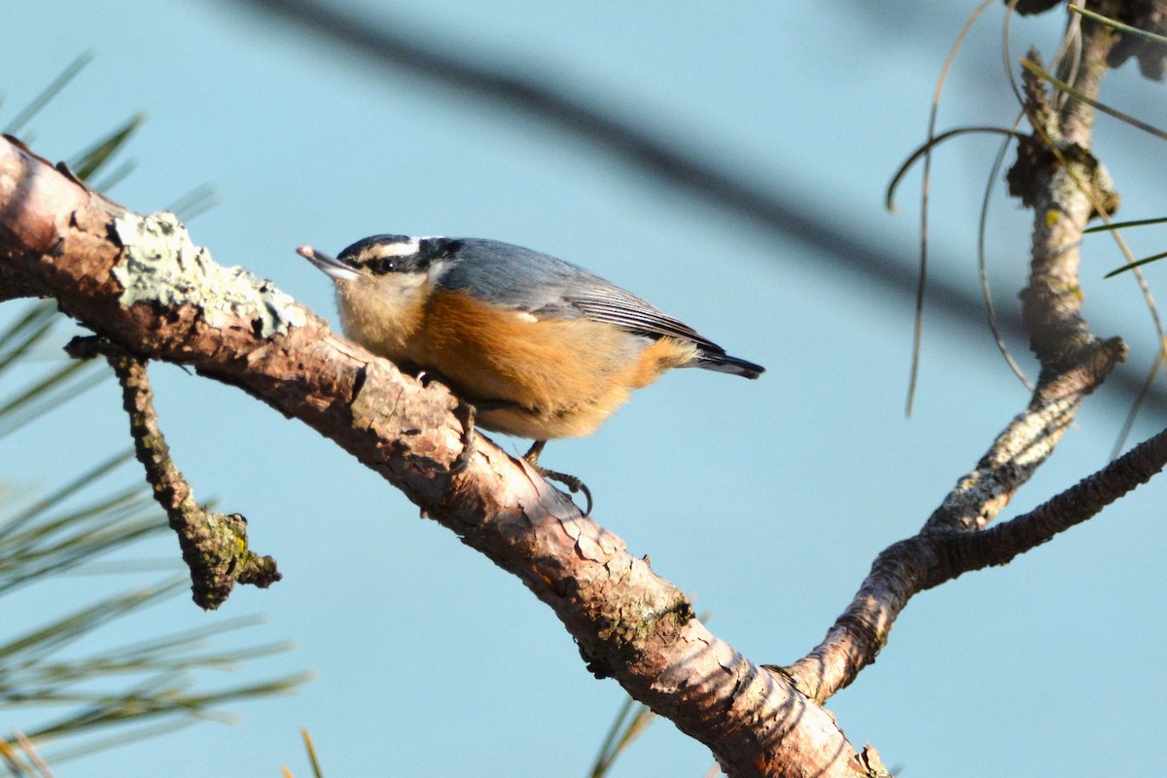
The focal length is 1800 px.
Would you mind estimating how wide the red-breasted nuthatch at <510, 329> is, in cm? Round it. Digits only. 5
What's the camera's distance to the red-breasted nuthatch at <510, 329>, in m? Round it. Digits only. 0.44
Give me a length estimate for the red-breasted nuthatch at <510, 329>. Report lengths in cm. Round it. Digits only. 12
